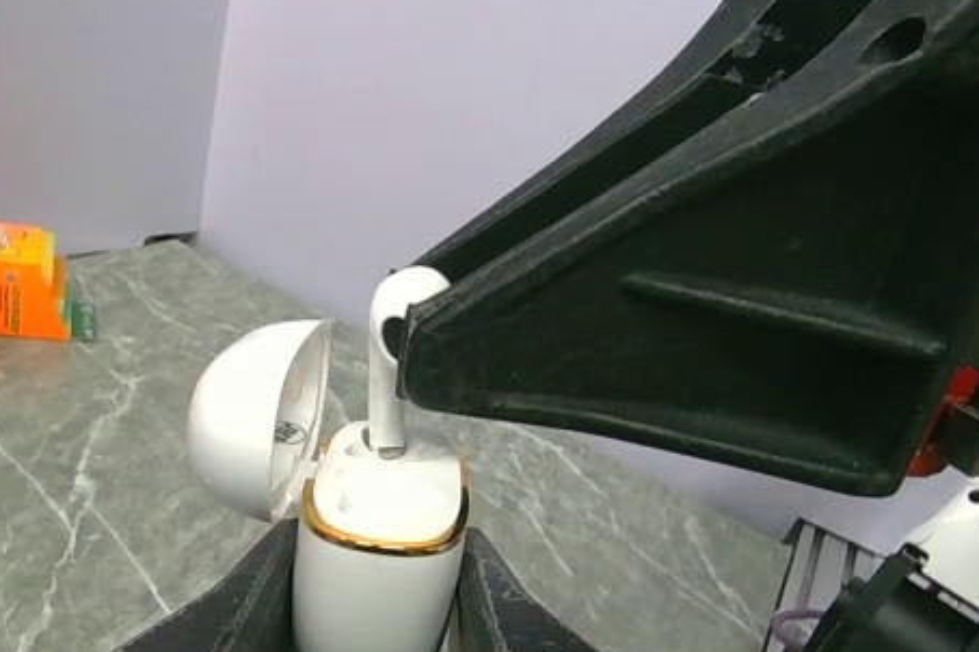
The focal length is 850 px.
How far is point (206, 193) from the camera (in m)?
0.96
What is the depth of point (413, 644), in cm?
11.0
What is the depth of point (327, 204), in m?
0.88
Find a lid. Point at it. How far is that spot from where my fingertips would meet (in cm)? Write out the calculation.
Where the fingertips would meet: at (385, 544), depth: about 14.9 cm
Lid: at (260, 396), depth: about 12.6 cm
Ahead = object depth - fingertip depth = 12.6 - 14.9 = -2.3 cm
Right of the fingertips: about -1.8 cm
Down from the fingertips: about -2.5 cm
Straight-line distance = sqrt(ahead^2 + right^2 + down^2) = sqrt((-2.3)^2 + (-1.8)^2 + (-2.5)^2) = 3.8 cm
